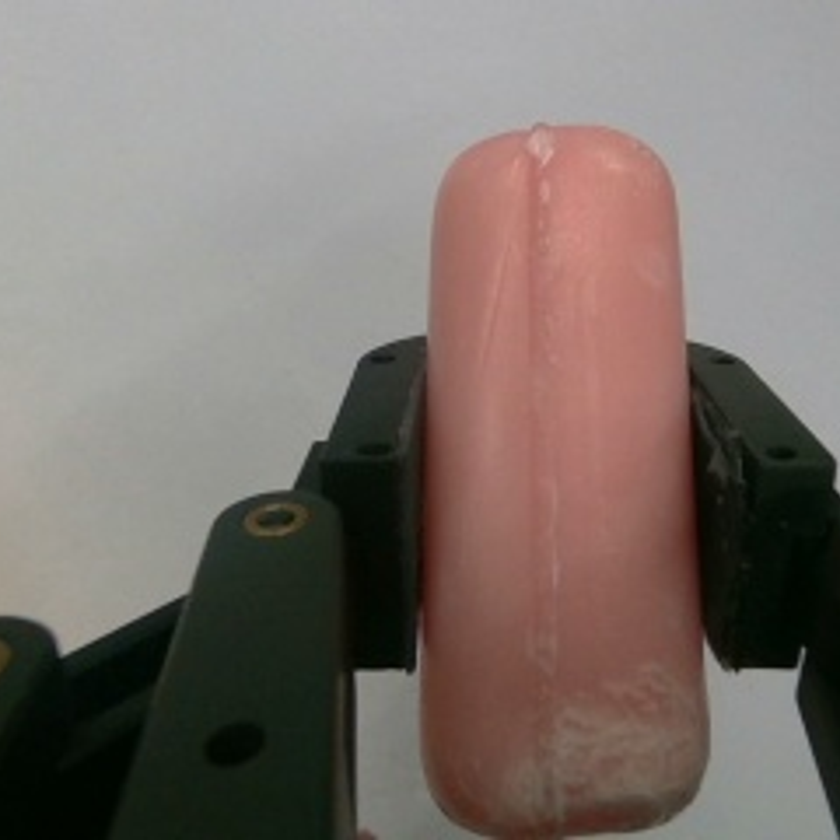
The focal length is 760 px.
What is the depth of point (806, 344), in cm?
22.9
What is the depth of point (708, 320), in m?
0.229
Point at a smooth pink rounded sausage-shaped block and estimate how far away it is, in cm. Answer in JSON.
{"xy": [561, 666], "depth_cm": 7.9}
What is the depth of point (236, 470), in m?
0.201
